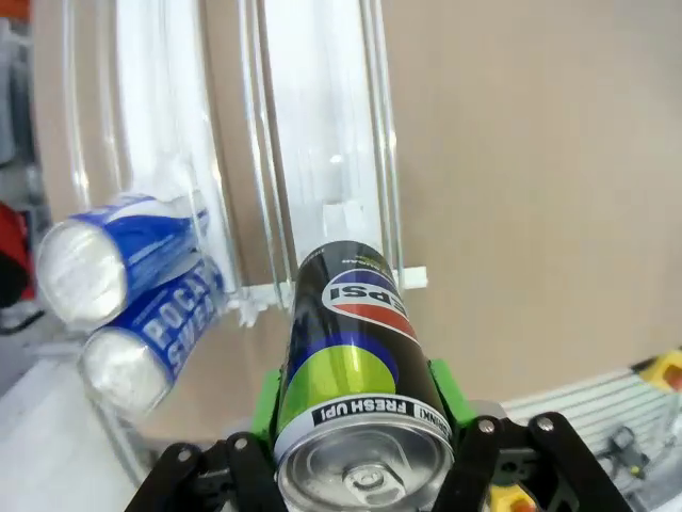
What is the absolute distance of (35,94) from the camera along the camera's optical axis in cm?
23.5

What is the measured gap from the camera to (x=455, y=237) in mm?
292

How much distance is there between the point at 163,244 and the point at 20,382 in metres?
1.639

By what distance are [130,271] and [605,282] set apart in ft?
1.246

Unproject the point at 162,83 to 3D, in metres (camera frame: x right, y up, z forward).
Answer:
(-0.128, 0.127, 0.236)

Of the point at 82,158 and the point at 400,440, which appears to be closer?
the point at 400,440

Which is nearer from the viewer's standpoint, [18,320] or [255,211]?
[255,211]

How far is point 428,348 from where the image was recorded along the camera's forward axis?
1.067ft

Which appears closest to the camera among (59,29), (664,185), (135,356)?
(135,356)

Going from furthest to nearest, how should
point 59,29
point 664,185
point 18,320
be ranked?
1. point 18,320
2. point 664,185
3. point 59,29

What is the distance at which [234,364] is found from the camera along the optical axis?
12.75 inches

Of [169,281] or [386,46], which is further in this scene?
[386,46]

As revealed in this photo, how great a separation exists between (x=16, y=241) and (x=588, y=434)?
1.610 meters

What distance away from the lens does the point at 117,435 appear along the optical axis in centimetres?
139.6

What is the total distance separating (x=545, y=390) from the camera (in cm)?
34.8

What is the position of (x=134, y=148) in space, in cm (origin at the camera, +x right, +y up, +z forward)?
(-15.3, 8.4, 25.1)

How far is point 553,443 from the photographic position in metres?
0.084

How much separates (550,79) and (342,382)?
0.921 feet

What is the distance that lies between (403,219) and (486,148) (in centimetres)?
8.4

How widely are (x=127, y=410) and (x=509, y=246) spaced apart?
0.293m

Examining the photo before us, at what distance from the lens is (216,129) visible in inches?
10.01

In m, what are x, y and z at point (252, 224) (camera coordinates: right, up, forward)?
(-0.066, 0.028, 0.280)

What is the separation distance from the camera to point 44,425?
1021 millimetres
